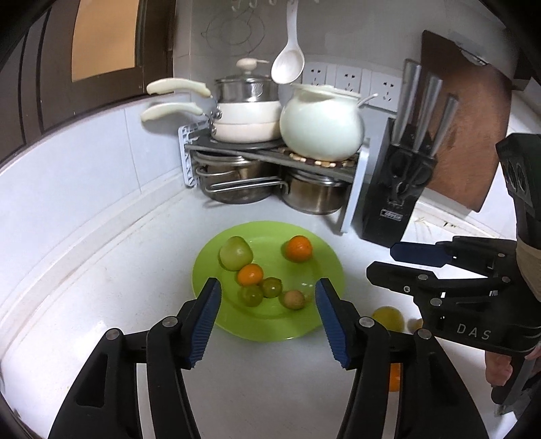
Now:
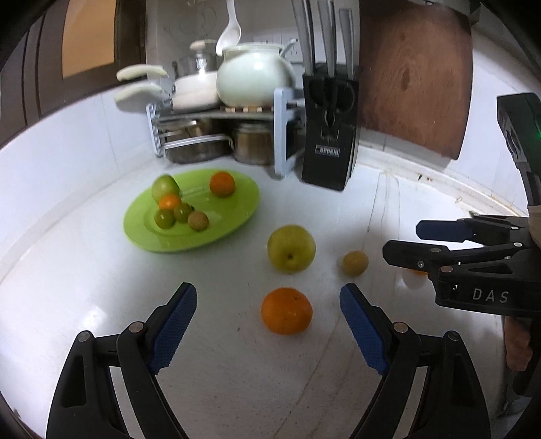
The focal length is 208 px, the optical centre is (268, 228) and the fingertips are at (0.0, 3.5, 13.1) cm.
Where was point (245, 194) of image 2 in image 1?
[325, 259]
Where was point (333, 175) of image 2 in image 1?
[392, 236]
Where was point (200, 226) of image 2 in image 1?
[298, 306]
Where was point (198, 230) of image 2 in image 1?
[294, 310]
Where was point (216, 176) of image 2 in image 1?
[293, 241]
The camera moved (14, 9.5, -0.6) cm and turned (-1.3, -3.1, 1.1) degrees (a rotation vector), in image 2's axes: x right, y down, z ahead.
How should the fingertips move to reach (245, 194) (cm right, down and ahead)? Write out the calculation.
Same point in image 1: (325, 259)
Lens distortion: small
With the camera's turn undone = (325, 259) rotated by (1.3, 3.1, -1.1) degrees = (338, 253)
Shift in x = 338 - 245 = 93 px
Pixels from centre = 338 - 268 = 70 px
Depth = (focal length * move right - pixels from centre * move ahead) / shift = (208 * 14 - 70 * (-0.6)) / 93 = (2912 - (-42)) / 93 = 2954 / 93 = 31.8 cm
Right of the camera ≈ -3.4 cm
Down from the camera ≈ -5.3 cm
Offset = (right, down, depth) - fingertips = (-3.4, -5.3, 31.8) - (0.0, 3.5, 13.1) = (-3.4, -8.8, 18.7) cm
Between the fingers? no
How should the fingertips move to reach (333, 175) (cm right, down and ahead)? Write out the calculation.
Same point in image 1: (392, 236)
Lens distortion: too large to triangulate
Depth by eye ≈ 33.9 cm
Right of the camera ≈ 11.3 cm
Down from the camera ≈ -9.3 cm
Offset = (right, down, depth) - fingertips = (11.3, -9.3, 33.9) - (0.0, 3.5, 13.1) = (11.3, -12.8, 20.8) cm
Between the fingers? no
